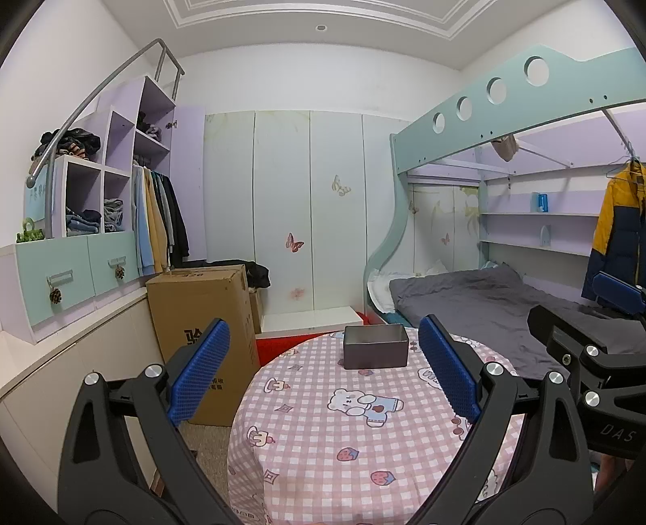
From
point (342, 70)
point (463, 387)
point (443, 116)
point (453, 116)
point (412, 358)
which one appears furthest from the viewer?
point (342, 70)

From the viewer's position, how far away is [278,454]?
262mm

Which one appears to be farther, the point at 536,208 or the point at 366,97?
the point at 366,97

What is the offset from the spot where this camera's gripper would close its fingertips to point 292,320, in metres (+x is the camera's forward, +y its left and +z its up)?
(1.443, 0.206, -0.428)

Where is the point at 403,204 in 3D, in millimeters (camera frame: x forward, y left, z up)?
(1771, -586, 329)

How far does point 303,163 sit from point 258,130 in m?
0.41

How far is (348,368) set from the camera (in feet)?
1.64

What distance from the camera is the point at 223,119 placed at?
4.988ft

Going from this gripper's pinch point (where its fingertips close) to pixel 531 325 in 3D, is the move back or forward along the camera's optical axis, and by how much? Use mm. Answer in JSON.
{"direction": "back", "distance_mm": 38}

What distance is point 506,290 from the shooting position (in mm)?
1320

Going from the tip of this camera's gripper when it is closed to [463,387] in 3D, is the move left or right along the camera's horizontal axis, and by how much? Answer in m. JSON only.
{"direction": "right", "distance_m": 0.045}

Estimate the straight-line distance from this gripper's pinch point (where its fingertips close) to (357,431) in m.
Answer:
0.31

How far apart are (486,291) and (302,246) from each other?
1.28 meters

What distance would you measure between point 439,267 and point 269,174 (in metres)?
1.47

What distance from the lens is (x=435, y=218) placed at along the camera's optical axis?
1852 millimetres

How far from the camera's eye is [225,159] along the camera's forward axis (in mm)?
1556

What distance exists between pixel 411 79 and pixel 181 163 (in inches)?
78.62

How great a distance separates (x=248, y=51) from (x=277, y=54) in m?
0.25

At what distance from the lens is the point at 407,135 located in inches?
58.09

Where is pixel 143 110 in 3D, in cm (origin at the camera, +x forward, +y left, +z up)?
(120.9, 127.4, 97.6)

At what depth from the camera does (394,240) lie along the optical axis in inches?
70.37

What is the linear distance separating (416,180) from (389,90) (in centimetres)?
81.4

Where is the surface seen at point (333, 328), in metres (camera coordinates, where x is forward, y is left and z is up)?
(1.468, -0.056, -0.479)

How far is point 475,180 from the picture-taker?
1.86 meters

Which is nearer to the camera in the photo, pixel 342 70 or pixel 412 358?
pixel 412 358

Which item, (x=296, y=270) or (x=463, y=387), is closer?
(x=463, y=387)

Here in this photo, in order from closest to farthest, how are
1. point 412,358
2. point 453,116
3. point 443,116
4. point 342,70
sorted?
point 412,358, point 453,116, point 443,116, point 342,70
